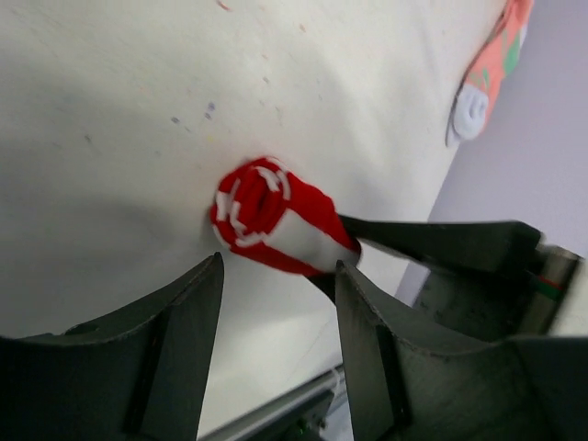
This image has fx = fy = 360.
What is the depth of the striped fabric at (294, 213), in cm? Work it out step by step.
Physical span: about 3.9 cm
Opposite edges: (259, 262), (314, 187)
Span in pixels = sqrt((314 - 259)^2 + (262 - 187)^2) = 93 px
Depth = focal length * physical span / span in pixels = 360 * 3.9 / 93 = 15.1 cm
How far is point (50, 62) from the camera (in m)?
0.092
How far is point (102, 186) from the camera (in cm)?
11.5
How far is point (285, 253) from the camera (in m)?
0.152
